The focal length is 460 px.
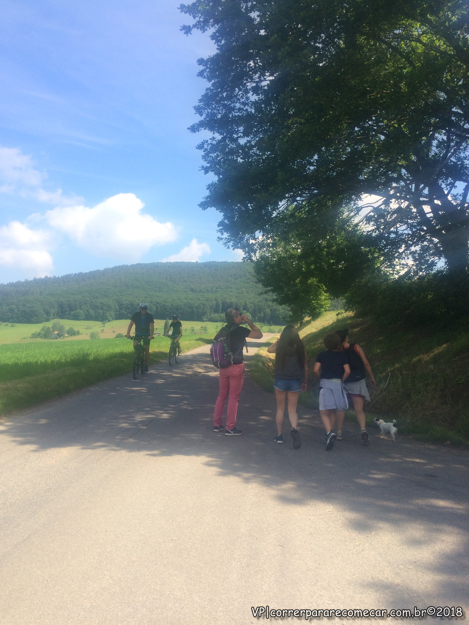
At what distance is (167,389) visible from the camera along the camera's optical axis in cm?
1199

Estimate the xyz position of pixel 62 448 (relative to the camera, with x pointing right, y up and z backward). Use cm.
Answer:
(-230, -182, -620)

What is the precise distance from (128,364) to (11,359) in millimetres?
7361

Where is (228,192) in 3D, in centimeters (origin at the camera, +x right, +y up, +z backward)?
(-15, 297, -1150)

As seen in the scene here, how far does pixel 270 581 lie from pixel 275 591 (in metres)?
0.12

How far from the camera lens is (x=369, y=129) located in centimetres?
1135

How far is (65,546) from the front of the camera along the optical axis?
11.5 ft

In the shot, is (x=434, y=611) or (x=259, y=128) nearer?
(x=434, y=611)

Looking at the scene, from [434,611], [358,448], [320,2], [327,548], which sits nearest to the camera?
[434,611]

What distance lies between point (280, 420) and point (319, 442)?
73cm

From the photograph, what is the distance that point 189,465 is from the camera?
18.6ft

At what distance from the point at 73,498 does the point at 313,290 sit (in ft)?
64.4

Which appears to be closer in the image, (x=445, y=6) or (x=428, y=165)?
(x=445, y=6)

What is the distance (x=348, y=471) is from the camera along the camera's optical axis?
5.64 m

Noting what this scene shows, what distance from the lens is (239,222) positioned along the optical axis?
11.4 metres

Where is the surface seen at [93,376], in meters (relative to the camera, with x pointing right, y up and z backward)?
(-4.00, -1.80, -13.16)

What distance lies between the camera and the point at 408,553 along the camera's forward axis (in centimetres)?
349

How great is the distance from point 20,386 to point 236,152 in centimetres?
761

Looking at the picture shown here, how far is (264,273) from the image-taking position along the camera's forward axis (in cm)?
2770

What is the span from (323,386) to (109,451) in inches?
128

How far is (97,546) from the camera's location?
11.5 ft

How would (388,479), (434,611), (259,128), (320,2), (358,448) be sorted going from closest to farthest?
(434,611) < (388,479) < (358,448) < (320,2) < (259,128)

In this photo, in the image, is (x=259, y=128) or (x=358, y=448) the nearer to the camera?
(x=358, y=448)
